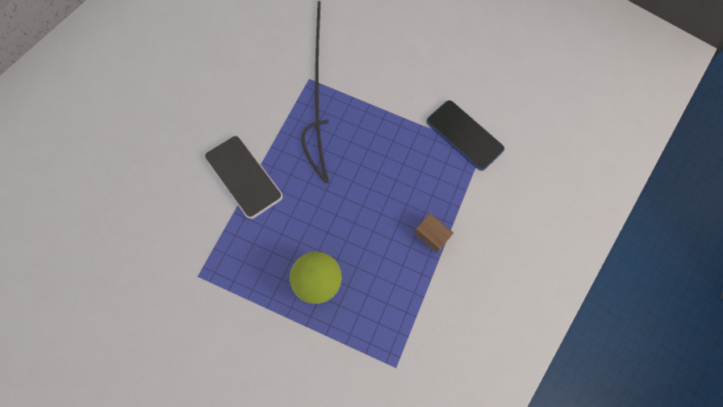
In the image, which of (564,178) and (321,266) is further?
(564,178)

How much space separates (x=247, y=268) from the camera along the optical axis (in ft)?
2.924

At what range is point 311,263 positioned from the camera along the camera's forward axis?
824 millimetres

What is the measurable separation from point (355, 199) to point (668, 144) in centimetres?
130.8

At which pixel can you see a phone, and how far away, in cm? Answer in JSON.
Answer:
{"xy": [243, 177], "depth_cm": 93.9}

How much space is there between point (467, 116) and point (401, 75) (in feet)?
0.507

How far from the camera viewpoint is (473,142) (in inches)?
38.95

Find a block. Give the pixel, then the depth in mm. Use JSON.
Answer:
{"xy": [433, 232], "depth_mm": 898}

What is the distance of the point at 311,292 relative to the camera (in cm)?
81.7

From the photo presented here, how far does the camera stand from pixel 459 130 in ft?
3.270

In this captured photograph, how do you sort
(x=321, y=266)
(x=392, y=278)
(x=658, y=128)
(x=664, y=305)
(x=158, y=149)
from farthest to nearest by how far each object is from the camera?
1. (x=664, y=305)
2. (x=658, y=128)
3. (x=158, y=149)
4. (x=392, y=278)
5. (x=321, y=266)

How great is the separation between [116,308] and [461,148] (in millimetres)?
655

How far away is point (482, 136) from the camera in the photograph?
3.264 ft

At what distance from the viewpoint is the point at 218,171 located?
941 mm

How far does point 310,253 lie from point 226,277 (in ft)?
0.514

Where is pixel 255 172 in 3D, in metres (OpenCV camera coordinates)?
(-0.189, -0.055, 0.944)

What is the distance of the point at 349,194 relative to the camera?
948 mm

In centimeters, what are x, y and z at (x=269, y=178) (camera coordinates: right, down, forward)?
(-16.4, -4.4, 94.1)

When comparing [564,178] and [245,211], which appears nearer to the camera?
[245,211]
